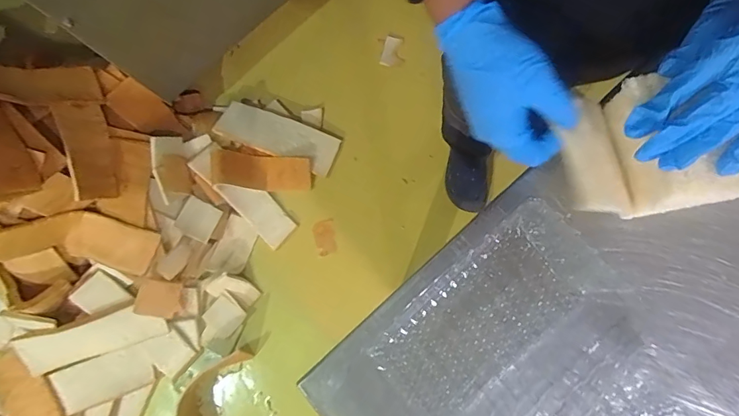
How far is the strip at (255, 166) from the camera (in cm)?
124.4
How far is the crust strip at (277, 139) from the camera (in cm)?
128.7
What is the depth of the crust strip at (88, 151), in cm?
104.9
